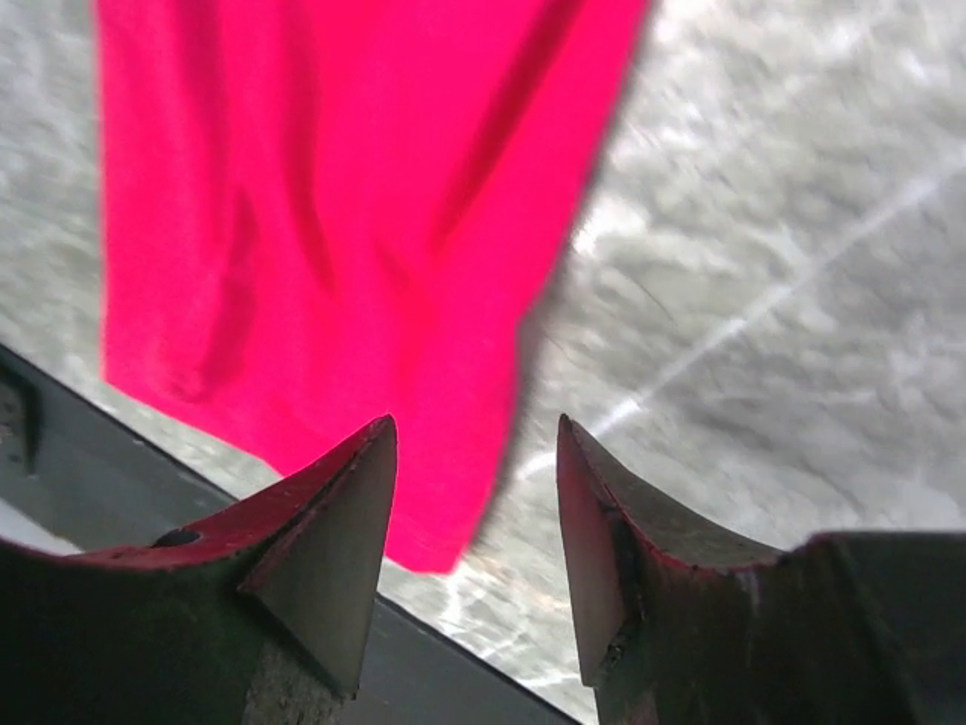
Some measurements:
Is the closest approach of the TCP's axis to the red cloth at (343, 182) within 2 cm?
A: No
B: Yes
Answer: A
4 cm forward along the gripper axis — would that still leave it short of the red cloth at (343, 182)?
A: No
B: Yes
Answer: B
